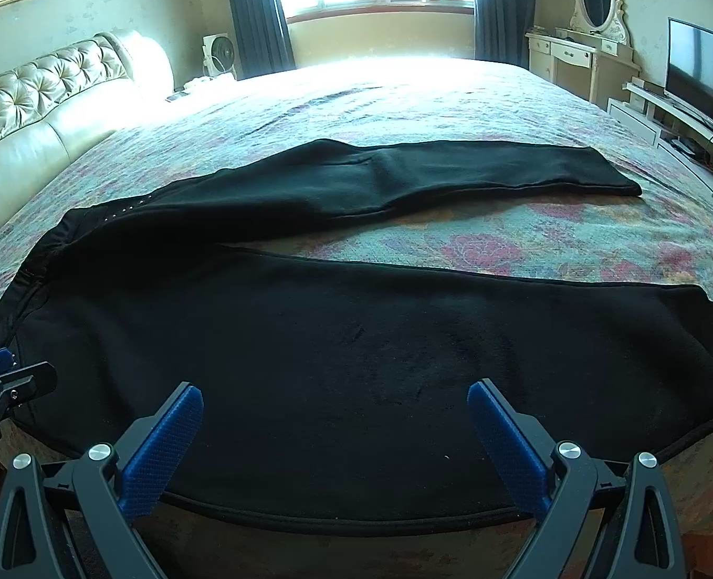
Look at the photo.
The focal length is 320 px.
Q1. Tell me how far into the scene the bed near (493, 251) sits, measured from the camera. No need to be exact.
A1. 0.26 m

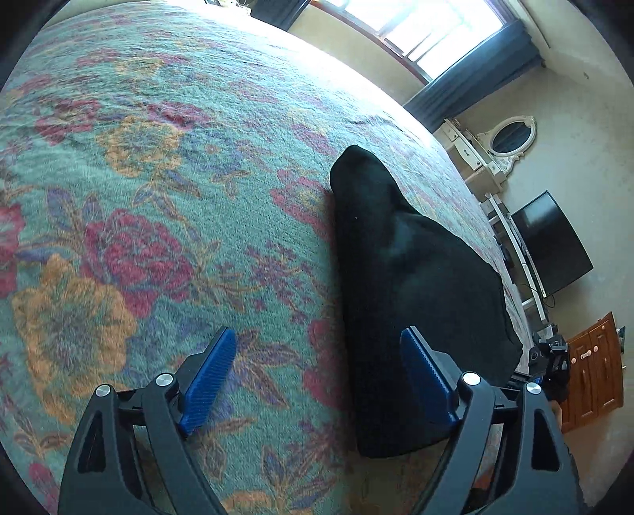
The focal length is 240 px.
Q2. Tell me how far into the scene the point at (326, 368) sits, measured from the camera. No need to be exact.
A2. 0.12 m

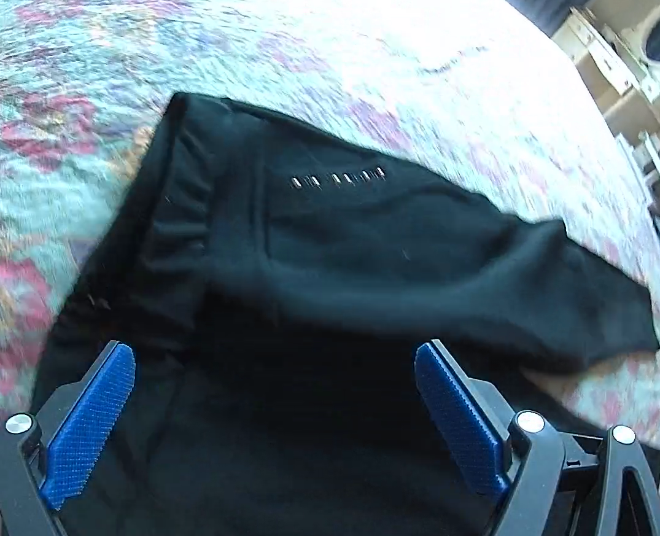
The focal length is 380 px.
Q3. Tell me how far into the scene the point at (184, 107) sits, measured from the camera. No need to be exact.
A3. 0.23 m

